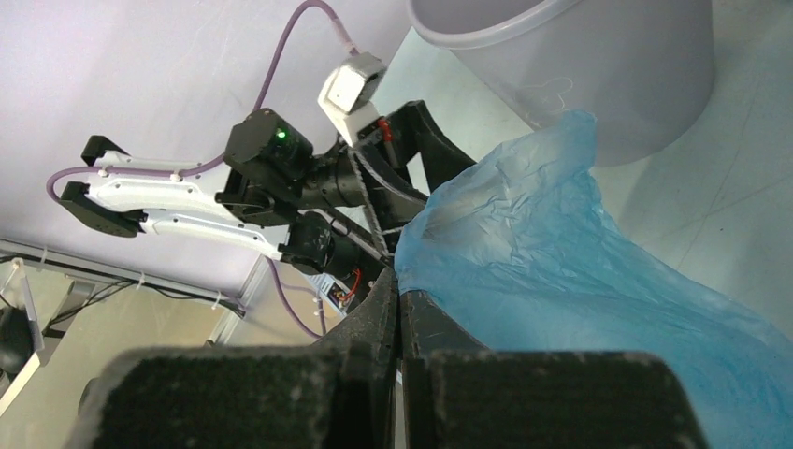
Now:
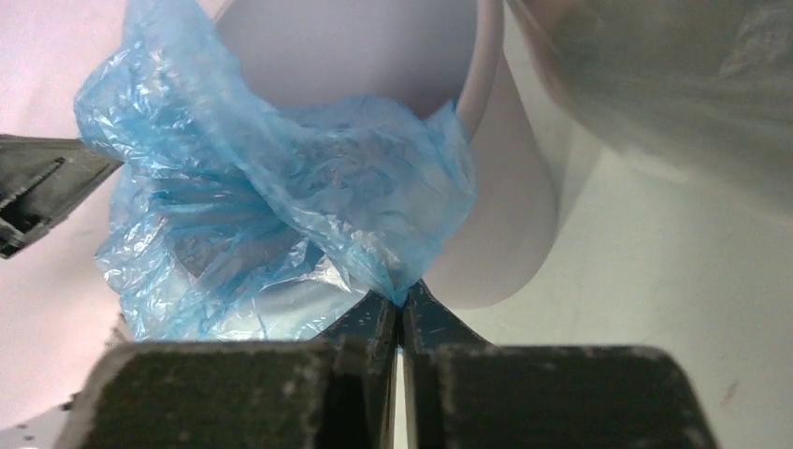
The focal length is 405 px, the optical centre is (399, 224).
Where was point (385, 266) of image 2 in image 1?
moved
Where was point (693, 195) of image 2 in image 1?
out of view
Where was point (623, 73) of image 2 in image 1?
out of view
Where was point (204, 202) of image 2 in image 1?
out of view
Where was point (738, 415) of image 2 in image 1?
out of view
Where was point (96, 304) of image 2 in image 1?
hidden
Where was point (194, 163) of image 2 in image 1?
out of view
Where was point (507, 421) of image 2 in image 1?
on the gripper
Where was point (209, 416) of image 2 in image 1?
on the gripper
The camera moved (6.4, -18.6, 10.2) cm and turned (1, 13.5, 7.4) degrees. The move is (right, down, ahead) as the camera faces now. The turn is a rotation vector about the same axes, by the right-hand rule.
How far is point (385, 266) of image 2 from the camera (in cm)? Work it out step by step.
Same point in image 1: it moved, so can't triangulate
Depth by eye ≈ 11.8 cm
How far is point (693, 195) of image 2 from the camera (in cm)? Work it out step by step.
Same point in image 1: out of view, so can't triangulate
Depth by eye ≈ 33.4 cm
